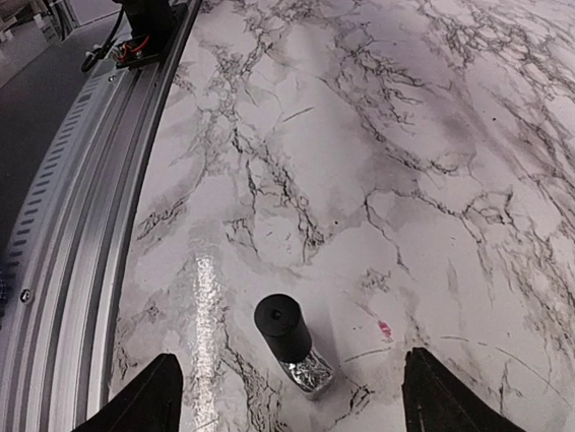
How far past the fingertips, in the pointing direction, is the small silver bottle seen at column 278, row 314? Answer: 0.6 inches
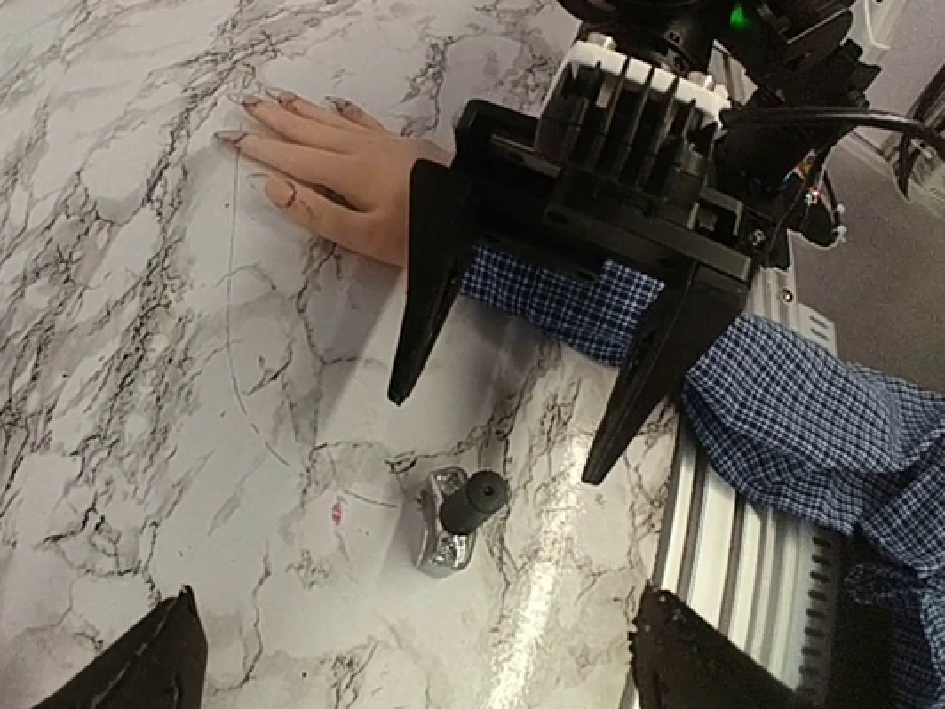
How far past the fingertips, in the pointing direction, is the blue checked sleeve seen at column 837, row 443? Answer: 5.5 inches
